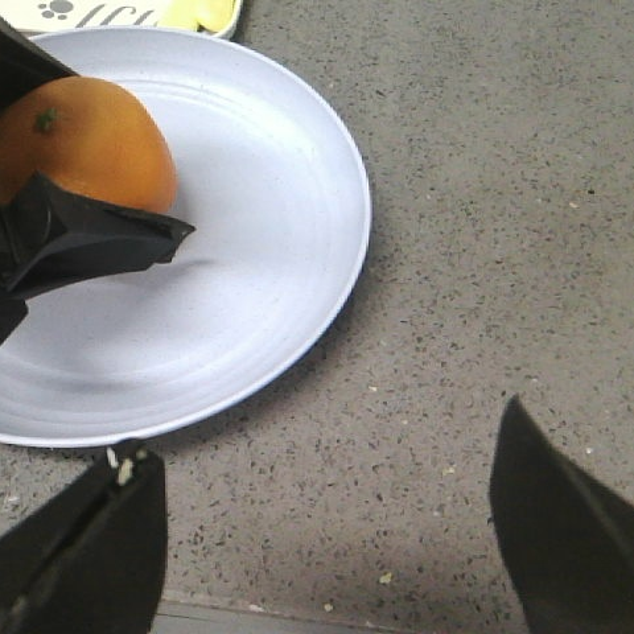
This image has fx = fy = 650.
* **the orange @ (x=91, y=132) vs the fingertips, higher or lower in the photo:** higher
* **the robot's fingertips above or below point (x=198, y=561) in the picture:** above
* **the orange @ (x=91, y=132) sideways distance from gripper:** left: 8.7 centimeters
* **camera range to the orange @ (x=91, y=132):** 24.5 centimeters
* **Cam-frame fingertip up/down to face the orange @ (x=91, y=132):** up
